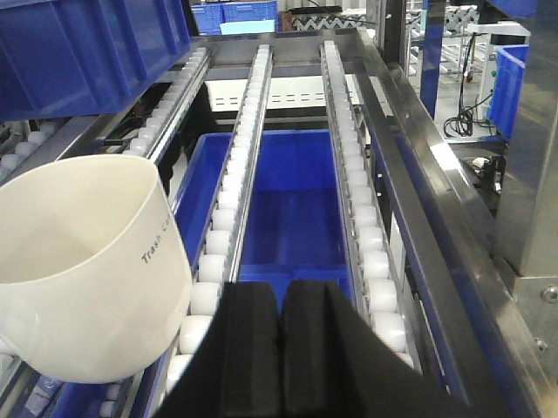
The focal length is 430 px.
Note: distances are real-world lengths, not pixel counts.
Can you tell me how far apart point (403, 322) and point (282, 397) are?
0.268m

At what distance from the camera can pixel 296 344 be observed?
0.088m

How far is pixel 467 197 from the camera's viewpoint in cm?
41.0

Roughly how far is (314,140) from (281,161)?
9.8 centimetres

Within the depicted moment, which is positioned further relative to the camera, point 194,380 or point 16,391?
point 16,391

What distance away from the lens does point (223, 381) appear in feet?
0.246

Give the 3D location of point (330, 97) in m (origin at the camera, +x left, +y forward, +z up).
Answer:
(-0.086, 0.727, 0.164)

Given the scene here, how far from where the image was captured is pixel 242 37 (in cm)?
100.6

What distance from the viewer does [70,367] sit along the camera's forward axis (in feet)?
0.882

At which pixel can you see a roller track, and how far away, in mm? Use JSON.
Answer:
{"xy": [231, 218], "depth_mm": 439}

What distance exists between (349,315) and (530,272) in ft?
0.804

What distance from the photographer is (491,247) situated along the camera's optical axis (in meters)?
0.329

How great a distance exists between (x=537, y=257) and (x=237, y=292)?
25.2 centimetres

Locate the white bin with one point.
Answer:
(83,261)

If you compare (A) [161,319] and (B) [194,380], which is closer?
(B) [194,380]

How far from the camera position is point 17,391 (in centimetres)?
31.7

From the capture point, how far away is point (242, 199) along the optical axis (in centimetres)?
47.8

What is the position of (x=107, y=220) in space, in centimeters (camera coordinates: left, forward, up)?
(14.4, 36.5, -2.2)

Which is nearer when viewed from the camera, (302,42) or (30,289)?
(30,289)
